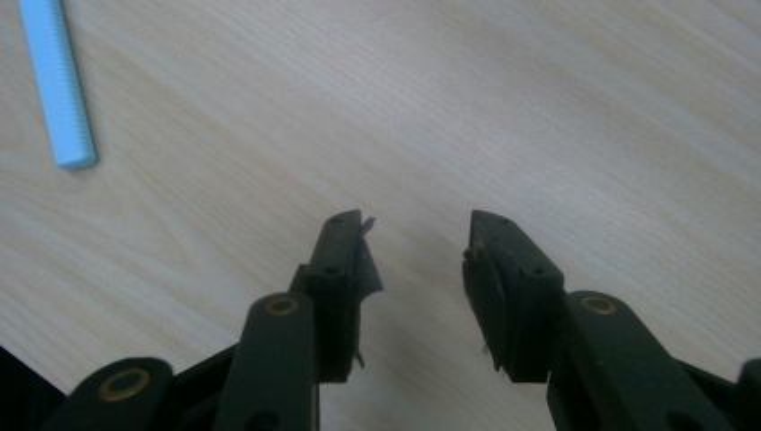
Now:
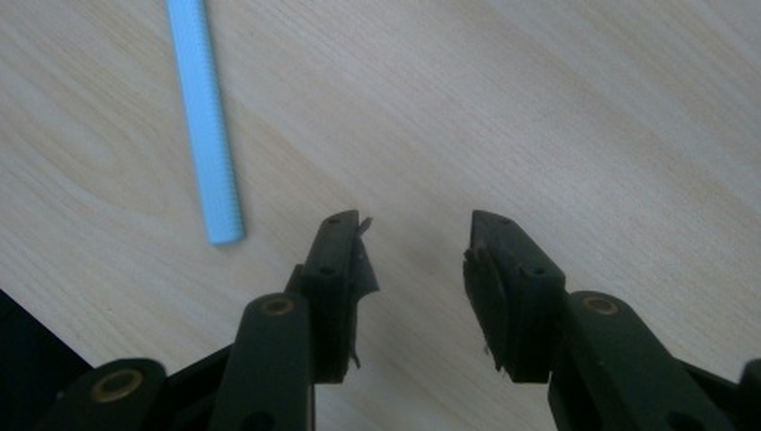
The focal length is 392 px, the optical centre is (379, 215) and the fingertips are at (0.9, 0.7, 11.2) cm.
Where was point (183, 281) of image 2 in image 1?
[42, 211]
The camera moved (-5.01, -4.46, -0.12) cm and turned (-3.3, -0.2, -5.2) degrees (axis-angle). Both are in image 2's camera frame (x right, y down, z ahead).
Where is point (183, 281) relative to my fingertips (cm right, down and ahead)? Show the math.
In image 1: (42, 211)
Lens distortion: small
Without the rotation = (42, 211) rotated by (3.3, 0.2, 5.2) degrees = (46, 158)
Disparity in x = 46 - 183 = -137 px
Pixels from centre = 46 - 379 = -333 px
Depth = (focal length * move right - pixels from centre * move ahead) / disparity = (392 * (-5.01) - (-333) * (-0.12)) / (-137) = (-1963.92 - 39.96) / (-137) = -2003.88 / (-137) = 14.6 cm
Right of the camera = (x - centre x) * depth / focal length = (183 - 379) * 14.6 / 392 = -7.3 cm
Down from the camera = (y - centre y) * depth / focal length = (281 - 215) * 14.6 / 392 = 2.5 cm
From the fingertips = (right, down, depth) - fingertips = (-7.3, 2.5, 14.6) - (0.9, 0.7, 11.2) = (-8.2, 1.8, 3.4) cm
Between the fingers? no
